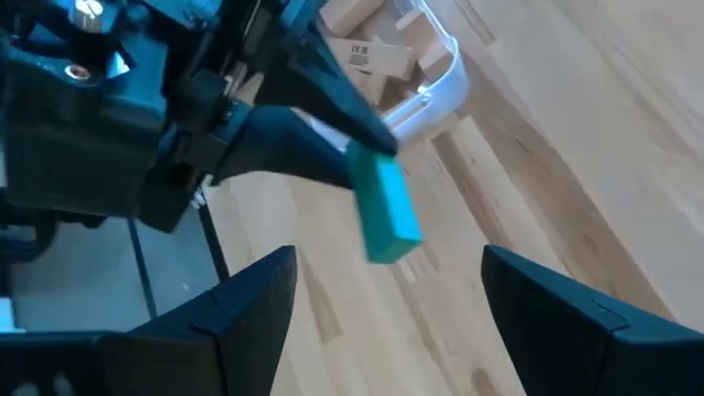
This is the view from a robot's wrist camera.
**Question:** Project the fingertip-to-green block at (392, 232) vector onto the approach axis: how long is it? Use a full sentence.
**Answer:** Ignoring sideways offset, the green block is ahead of the fingertips along the approach axis by 4.1 cm.

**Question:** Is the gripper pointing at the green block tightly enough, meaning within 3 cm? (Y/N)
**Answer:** Y

